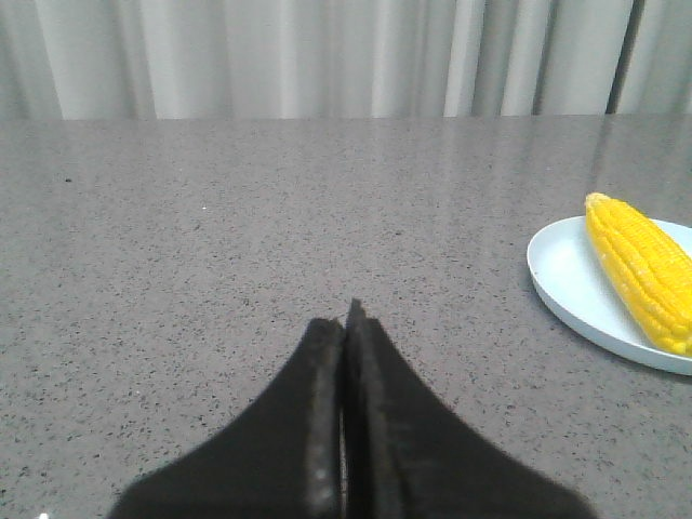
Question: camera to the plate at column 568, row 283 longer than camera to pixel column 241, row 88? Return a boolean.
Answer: False

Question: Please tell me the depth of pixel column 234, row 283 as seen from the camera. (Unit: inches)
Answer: 16 in.

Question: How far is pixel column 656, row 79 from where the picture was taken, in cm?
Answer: 79 cm.

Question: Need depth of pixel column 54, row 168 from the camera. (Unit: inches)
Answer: 23 in.

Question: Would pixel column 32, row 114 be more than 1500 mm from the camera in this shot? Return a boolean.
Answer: False

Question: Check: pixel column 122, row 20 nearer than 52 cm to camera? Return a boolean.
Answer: False

